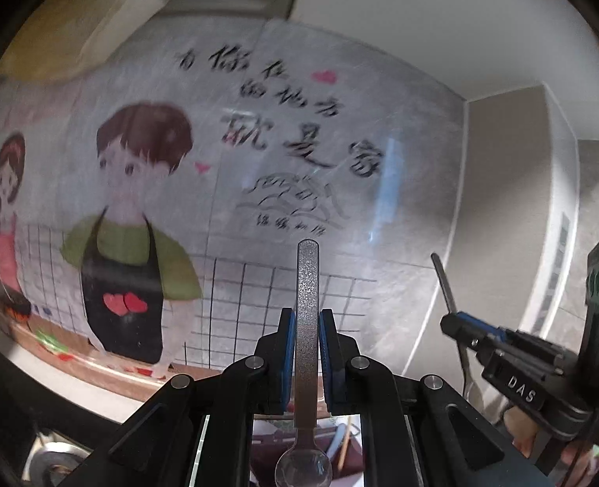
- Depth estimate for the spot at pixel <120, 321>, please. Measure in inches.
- 11.7 inches
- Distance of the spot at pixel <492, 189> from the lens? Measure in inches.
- 11.6 inches
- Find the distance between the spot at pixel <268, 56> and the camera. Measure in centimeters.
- 26.9 centimeters
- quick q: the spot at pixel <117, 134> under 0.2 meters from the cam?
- no
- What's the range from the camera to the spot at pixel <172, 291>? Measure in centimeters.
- 30.8 centimeters
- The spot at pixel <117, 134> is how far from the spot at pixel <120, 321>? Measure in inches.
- 11.3 inches
